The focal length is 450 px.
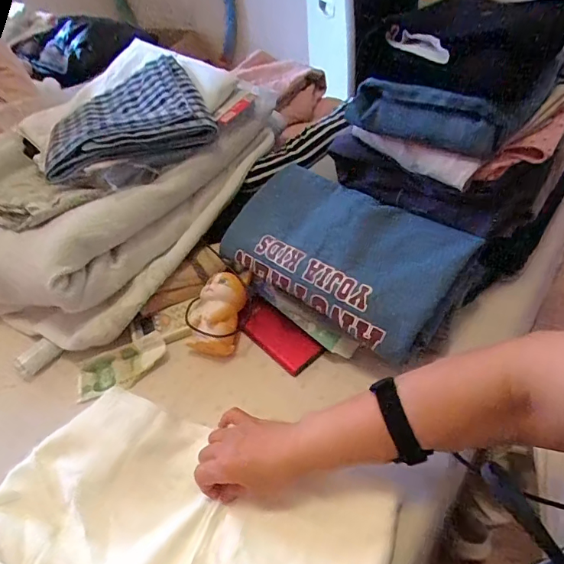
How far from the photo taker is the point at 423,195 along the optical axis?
1.876 feet

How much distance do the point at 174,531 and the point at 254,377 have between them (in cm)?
19.5

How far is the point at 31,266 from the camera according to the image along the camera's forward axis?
0.56m

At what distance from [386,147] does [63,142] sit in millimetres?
464

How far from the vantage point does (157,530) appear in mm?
465

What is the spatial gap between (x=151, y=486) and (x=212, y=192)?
42.7cm

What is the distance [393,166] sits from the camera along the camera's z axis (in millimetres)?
575

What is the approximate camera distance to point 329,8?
1.52 metres

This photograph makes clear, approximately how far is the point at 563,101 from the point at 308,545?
57.3cm

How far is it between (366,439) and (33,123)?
2.486 feet

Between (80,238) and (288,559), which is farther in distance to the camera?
(80,238)

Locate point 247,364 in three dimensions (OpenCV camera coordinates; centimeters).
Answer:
(-4.6, 11.0, 59.9)

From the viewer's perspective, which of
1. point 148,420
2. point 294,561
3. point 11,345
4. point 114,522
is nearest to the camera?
point 294,561

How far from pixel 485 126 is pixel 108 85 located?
637mm

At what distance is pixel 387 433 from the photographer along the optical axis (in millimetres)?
391

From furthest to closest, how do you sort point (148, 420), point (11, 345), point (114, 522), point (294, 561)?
point (11, 345), point (148, 420), point (114, 522), point (294, 561)

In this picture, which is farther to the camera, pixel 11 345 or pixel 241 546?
pixel 11 345

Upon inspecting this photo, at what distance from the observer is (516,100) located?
681 millimetres

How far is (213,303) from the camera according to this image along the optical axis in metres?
0.60

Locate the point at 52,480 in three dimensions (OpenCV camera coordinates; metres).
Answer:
(-0.251, 0.217, 0.494)

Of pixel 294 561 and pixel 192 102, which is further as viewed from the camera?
pixel 192 102

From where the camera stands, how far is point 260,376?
587mm

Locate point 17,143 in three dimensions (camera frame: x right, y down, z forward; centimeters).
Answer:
(-45.4, -23.8, 77.4)
